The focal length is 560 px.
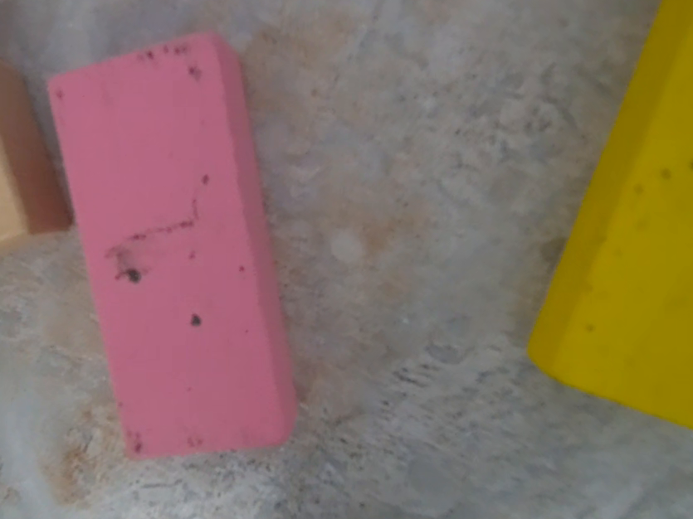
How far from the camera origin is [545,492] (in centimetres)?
10.1

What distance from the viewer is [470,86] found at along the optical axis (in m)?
0.097

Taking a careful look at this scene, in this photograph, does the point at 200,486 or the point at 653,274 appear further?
the point at 200,486

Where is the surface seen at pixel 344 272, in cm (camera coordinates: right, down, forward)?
(-0.1, 0.2, 10.0)

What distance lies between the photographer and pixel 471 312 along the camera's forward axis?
3.92 inches

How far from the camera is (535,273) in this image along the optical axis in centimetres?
9.8

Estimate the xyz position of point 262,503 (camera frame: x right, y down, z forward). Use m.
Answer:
(-0.017, 0.045, 0.105)

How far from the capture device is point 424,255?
99 mm

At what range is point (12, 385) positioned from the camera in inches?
4.20

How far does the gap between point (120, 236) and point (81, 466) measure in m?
0.051

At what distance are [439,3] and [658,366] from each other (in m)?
0.061

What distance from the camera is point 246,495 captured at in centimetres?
10.5

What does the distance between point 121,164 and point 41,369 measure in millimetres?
48

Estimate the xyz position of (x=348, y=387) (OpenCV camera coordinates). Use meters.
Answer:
(0.000, 0.022, 0.102)

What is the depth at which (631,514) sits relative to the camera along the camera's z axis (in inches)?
3.97

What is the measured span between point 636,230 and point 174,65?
0.228 ft

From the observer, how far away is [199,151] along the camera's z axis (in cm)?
8.6

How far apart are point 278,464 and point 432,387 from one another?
32 millimetres
